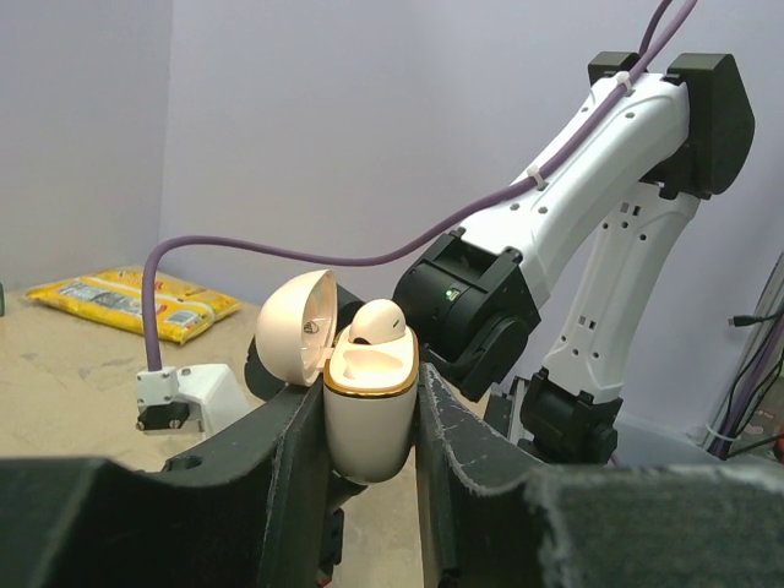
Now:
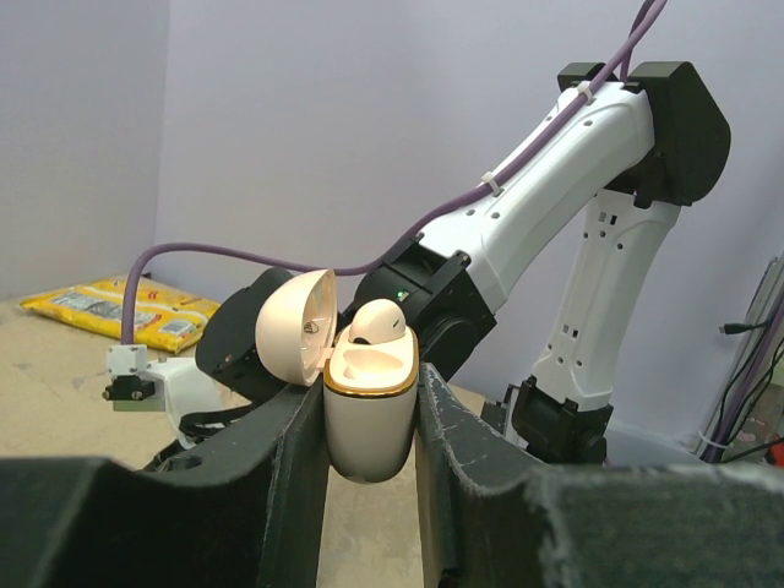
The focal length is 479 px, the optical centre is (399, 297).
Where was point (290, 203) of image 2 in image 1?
[295, 194]
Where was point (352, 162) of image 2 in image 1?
[357, 152]
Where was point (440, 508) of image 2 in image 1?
on the gripper
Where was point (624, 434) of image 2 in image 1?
[632, 427]
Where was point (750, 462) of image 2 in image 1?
[757, 456]
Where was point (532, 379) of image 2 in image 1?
[543, 371]
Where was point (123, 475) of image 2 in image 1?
on the gripper
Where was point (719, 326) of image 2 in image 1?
[728, 318]
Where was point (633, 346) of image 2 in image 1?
[641, 338]
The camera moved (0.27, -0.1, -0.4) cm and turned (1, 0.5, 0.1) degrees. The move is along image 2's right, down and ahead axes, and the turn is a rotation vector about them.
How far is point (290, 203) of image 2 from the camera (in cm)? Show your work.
Same point in image 1: (295, 194)
Lens distortion: small
With the camera's turn undone = (295, 194) rotated by (-1, -0.5, -0.1) degrees = (291, 203)
Shift in x = 291 - 290 = 1 px, too small to triangulate
Depth by eye: about 83.8 cm
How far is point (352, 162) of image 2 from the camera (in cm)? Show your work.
Same point in image 1: (357, 152)
Lens distortion: small
With the camera's turn undone = (357, 152) rotated by (-1, -0.5, -0.1) degrees = (353, 161)
Shift in x = 353 - 352 = 1 px, too small to triangulate
Depth by eye: about 79.1 cm
